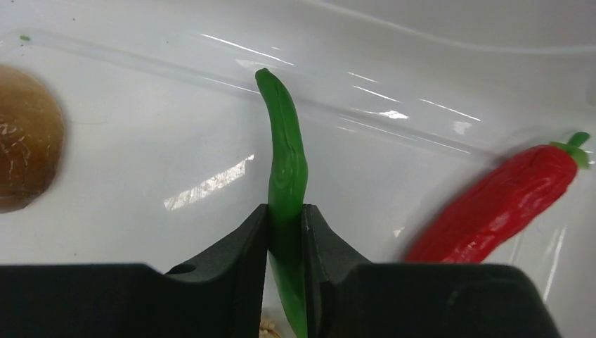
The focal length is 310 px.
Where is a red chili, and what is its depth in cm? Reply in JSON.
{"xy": [502, 204], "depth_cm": 14.9}
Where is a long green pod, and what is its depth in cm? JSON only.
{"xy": [284, 162], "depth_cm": 12.8}
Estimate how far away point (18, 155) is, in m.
0.144
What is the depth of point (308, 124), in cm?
16.4
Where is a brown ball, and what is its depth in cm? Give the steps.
Pixel: (24, 137)
Edge pixels: (33, 76), (33, 200)
Size in pixels = 200 − 76 = 124 px
Real size ≈ 6.3 cm
Depth = focal length × real size / size in pixels = 310 × 6.3 / 124 = 15.8 cm
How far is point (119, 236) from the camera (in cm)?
17.1
